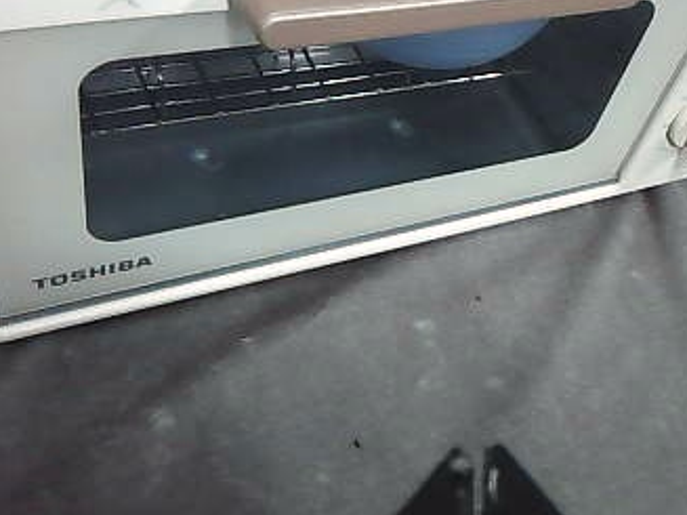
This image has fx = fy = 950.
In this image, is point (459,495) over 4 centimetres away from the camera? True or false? True
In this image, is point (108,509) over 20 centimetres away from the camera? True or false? True
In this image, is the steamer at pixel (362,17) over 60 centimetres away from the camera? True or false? False
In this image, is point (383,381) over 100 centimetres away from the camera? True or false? False
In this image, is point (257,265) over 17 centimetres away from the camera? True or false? True
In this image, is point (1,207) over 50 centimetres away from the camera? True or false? False
